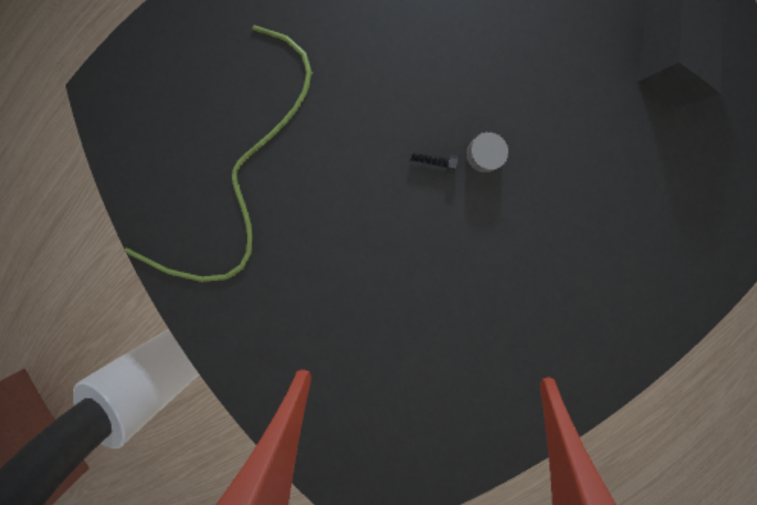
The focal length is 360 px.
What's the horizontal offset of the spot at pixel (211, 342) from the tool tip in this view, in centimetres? left by 19.5 cm
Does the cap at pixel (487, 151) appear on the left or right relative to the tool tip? right
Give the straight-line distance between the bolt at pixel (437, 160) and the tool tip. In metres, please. 0.195 m
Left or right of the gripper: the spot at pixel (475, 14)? right
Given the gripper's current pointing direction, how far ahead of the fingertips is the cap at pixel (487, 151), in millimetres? 190 mm
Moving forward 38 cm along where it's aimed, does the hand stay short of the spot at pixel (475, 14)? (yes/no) no
